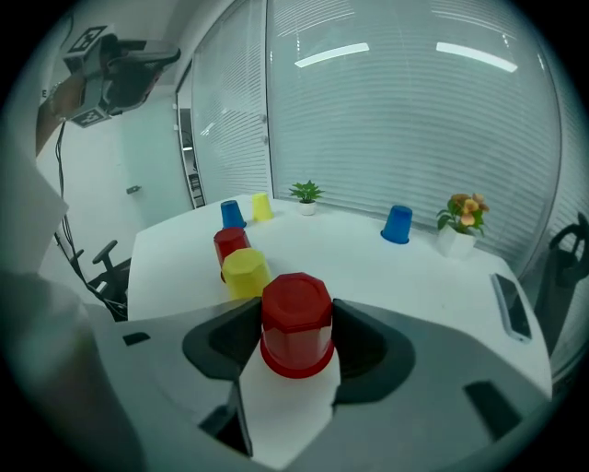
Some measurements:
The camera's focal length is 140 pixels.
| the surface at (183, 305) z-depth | 16.6 centimetres |
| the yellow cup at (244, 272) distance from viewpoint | 12.9 centimetres |
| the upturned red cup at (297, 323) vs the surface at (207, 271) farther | the surface at (207, 271) |
